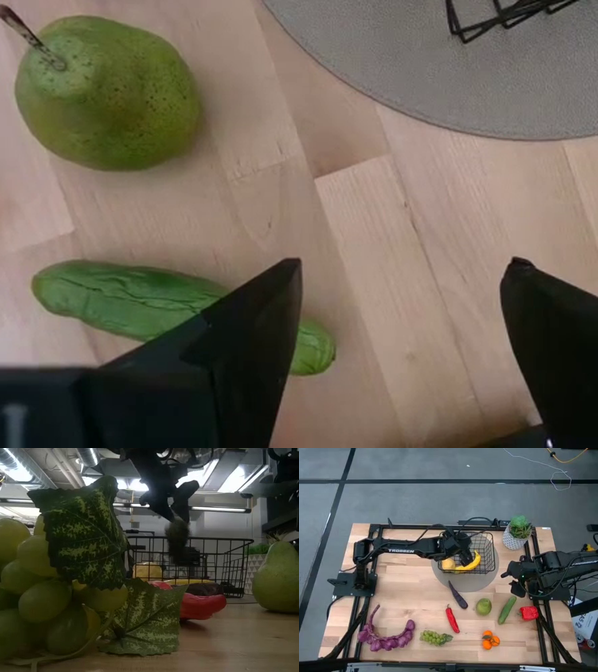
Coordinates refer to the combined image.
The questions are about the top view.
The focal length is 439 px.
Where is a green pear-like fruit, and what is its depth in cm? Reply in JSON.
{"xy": [104, 89], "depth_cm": 17.3}
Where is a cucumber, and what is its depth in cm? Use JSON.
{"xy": [167, 313], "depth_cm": 20.7}
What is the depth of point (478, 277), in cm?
25.4
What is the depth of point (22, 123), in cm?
25.1
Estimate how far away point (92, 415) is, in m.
0.036
